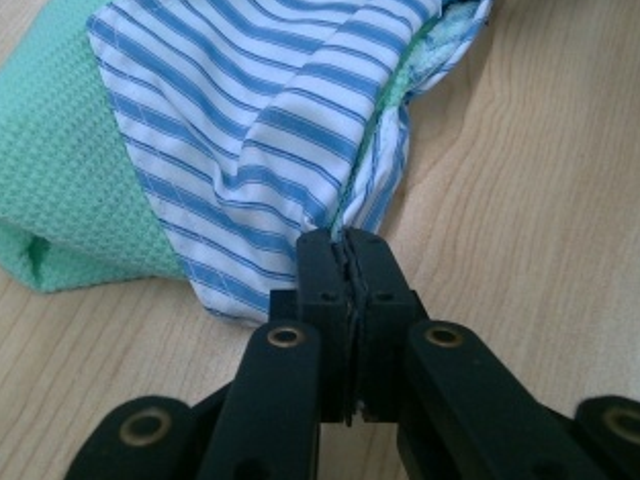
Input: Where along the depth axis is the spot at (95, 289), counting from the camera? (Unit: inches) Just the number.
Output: 4.9
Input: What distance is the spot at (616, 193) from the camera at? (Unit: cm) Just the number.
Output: 12.5
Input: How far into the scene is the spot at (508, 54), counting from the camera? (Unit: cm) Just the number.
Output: 14.5
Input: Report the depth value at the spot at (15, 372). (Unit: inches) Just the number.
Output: 4.6
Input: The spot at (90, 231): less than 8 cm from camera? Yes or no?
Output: No
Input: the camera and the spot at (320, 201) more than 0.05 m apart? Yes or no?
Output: Yes
